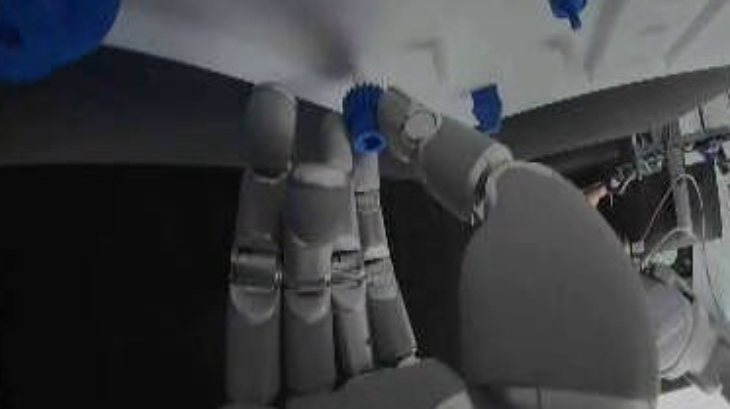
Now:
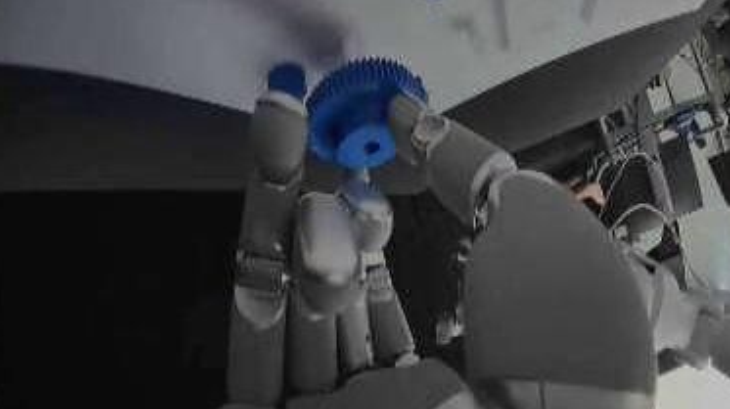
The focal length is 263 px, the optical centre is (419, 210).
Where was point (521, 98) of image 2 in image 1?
[575, 113]
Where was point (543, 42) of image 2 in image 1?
[621, 71]
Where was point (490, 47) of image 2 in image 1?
[575, 70]
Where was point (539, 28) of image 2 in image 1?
[625, 61]
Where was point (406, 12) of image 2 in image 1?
[515, 24]
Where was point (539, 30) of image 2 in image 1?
[624, 62]
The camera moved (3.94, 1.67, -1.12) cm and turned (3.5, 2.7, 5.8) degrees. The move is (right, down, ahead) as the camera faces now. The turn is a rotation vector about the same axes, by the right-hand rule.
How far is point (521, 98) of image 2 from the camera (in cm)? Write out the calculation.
Same point in image 1: (575, 113)
Lens distortion: too large to triangulate
Depth ≈ 30.6 cm
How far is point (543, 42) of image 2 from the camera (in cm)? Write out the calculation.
Same point in image 1: (621, 71)
Lens distortion: too large to triangulate
Depth ≈ 17.5 cm
